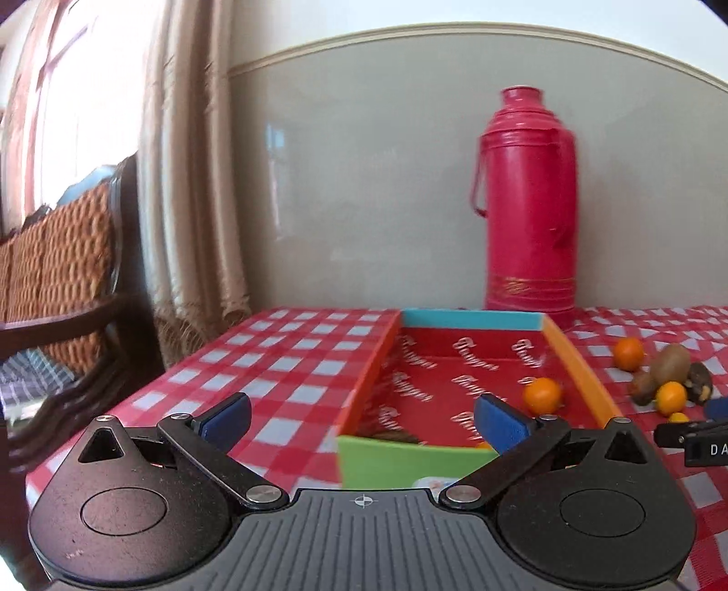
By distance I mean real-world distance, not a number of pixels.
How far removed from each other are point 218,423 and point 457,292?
53.9 cm

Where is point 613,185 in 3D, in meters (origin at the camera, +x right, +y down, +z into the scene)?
(0.454, -0.235, 0.461)

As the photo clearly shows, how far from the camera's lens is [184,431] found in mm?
83

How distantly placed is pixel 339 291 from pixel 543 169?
0.423m

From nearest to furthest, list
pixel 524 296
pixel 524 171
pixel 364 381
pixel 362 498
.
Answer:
pixel 362 498 → pixel 364 381 → pixel 524 171 → pixel 524 296

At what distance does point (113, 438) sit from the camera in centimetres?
7.2

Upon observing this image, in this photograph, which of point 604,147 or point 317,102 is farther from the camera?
point 317,102

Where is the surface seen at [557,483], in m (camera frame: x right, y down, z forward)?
(0.042, 0.037, 0.058)

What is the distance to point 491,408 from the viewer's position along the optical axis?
0.401 feet

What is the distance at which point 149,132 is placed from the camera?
486 mm

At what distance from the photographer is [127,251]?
59.5cm

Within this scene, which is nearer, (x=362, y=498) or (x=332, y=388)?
(x=362, y=498)

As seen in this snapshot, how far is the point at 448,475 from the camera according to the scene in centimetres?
15.0

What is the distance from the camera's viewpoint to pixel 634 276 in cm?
49.1

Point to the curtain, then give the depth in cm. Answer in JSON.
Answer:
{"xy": [190, 182], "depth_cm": 54.3}

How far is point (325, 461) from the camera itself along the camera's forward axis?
22.4 cm

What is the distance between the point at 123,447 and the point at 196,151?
2.106ft

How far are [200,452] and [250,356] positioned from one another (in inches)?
14.10

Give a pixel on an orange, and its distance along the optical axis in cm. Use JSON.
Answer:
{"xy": [542, 394], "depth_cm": 24.0}
